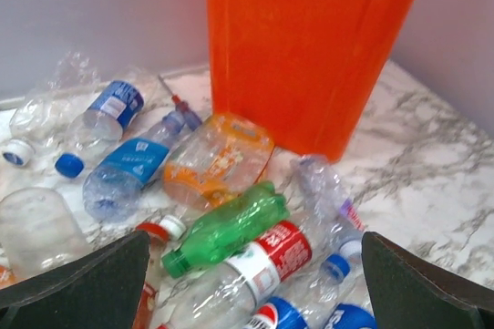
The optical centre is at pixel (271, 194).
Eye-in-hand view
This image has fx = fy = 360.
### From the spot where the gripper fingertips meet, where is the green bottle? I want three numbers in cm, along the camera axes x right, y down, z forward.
(-2.8, 1.0, 26.5)

